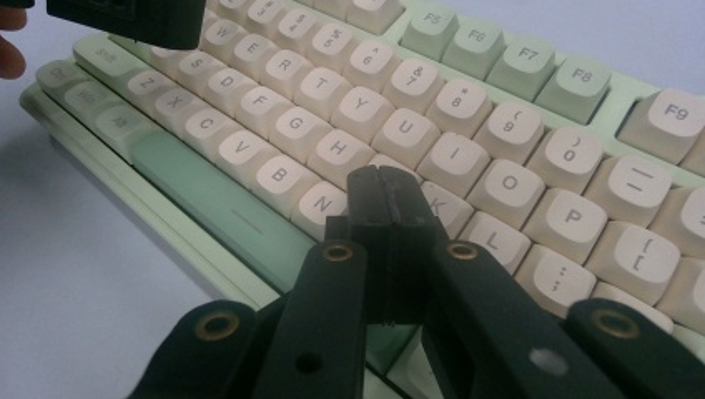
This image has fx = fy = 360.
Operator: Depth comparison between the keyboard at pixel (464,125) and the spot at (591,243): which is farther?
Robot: The keyboard at pixel (464,125).
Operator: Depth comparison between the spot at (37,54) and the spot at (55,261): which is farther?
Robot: The spot at (37,54).
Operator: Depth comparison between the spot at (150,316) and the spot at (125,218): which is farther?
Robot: The spot at (125,218).
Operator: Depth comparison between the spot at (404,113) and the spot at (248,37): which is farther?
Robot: The spot at (248,37).
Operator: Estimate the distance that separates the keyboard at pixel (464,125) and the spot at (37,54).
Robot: Around 9.4 inches.
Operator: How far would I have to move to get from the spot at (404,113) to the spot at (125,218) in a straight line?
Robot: Around 4.8 inches.
